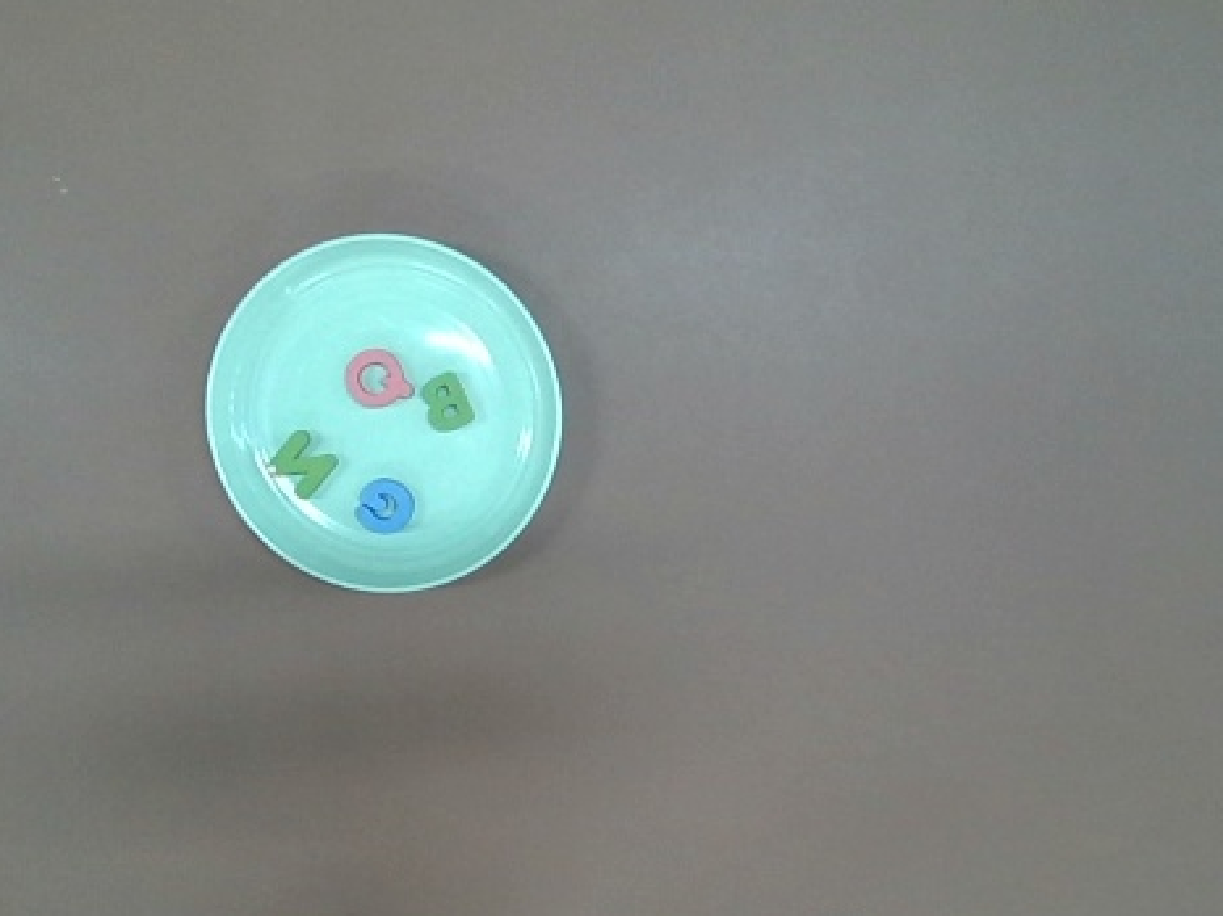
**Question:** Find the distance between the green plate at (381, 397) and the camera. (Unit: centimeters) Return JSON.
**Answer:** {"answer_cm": 58.6}

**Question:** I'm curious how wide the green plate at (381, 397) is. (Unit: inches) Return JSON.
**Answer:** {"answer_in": 7.7}

